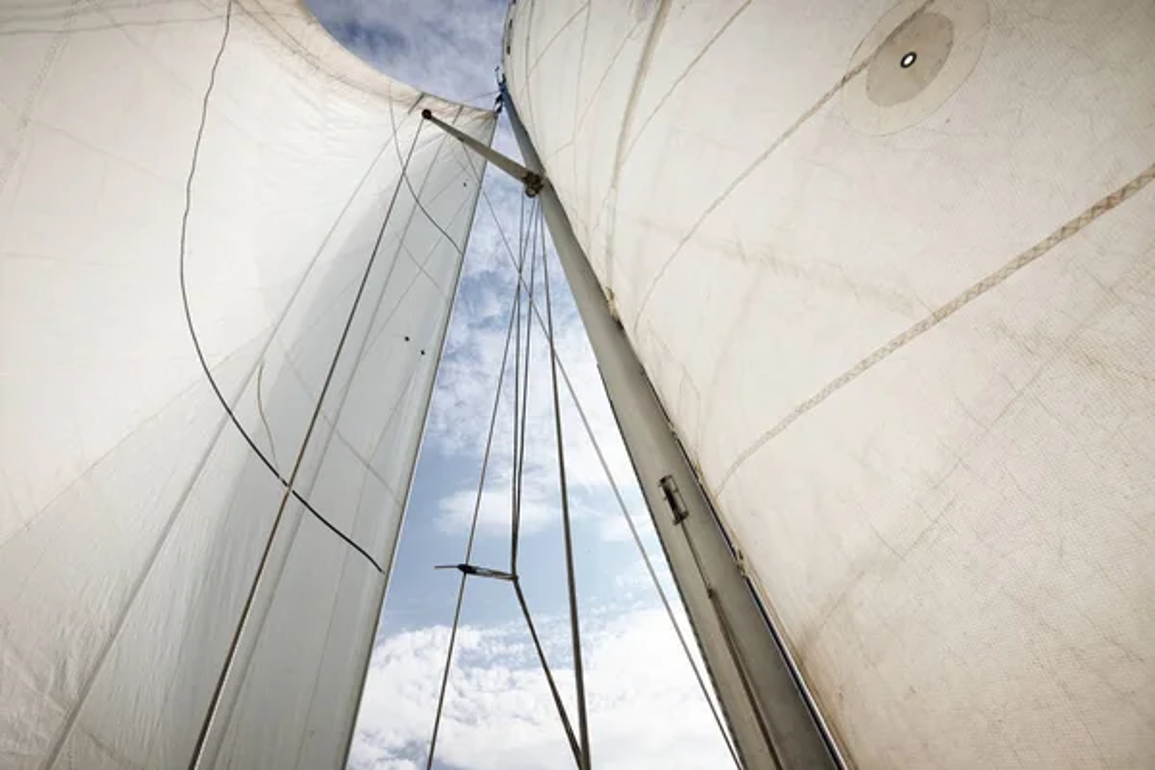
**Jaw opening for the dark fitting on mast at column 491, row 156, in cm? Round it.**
8 cm

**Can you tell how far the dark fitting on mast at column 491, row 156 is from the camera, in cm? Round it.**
439 cm

